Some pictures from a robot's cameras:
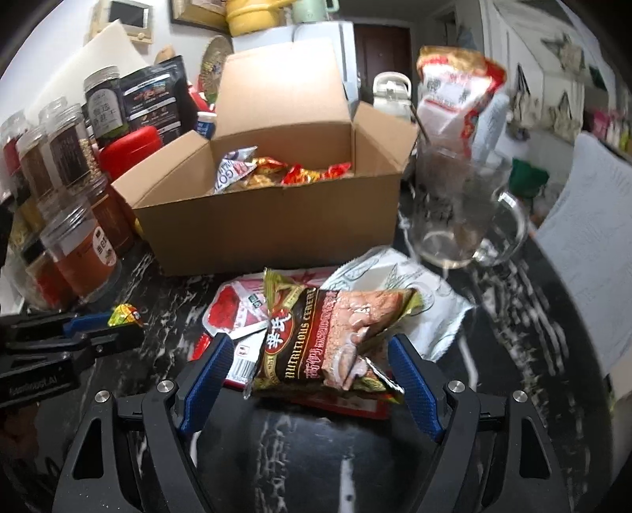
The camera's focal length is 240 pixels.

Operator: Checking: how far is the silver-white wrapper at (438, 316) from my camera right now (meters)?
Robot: 0.131 m.
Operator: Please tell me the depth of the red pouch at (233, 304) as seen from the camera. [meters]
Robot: 0.182 m.
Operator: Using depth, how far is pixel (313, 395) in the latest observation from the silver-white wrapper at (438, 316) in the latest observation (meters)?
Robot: 0.089 m.
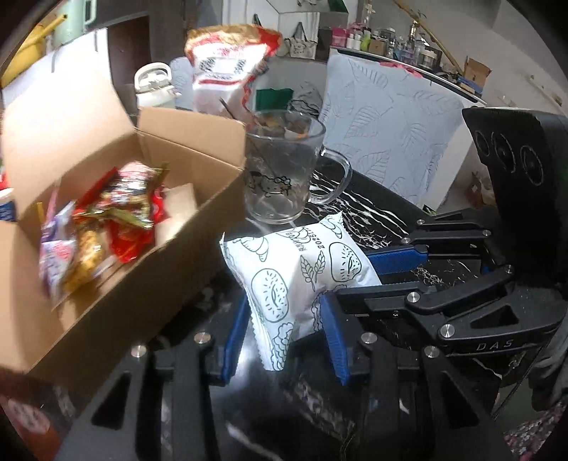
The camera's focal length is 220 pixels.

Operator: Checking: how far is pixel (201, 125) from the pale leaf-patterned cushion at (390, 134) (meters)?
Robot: 0.552 m.
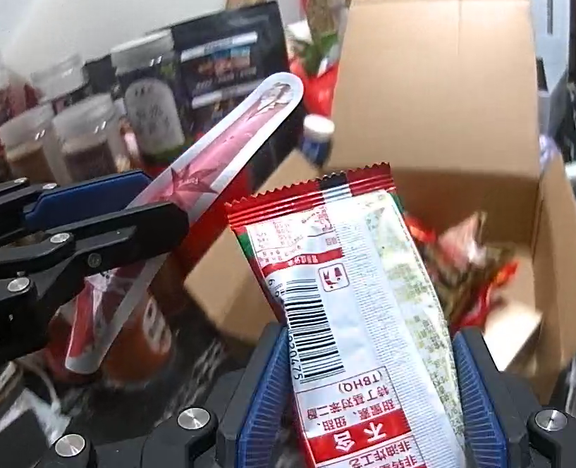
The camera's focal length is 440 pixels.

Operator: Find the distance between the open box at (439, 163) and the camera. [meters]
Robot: 0.417 m.
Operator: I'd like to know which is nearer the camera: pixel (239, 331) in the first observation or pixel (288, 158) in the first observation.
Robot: Pixel (239, 331) in the first observation.
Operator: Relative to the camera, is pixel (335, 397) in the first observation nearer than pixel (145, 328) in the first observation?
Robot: Yes.
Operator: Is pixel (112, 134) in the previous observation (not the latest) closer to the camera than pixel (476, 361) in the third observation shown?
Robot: No.
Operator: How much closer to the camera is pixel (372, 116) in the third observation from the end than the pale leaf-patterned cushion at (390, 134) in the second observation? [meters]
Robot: 0.274 m.
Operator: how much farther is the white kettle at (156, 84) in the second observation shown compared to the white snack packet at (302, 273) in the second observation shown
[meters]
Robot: 0.237 m.
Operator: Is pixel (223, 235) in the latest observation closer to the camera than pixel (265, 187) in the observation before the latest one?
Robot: No.
